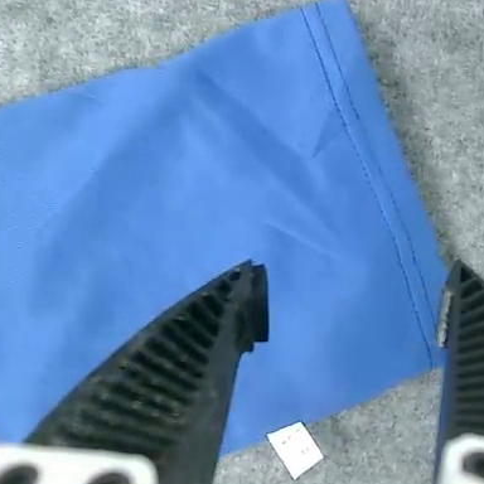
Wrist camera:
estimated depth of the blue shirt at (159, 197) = 21 cm
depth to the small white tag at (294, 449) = 22 cm
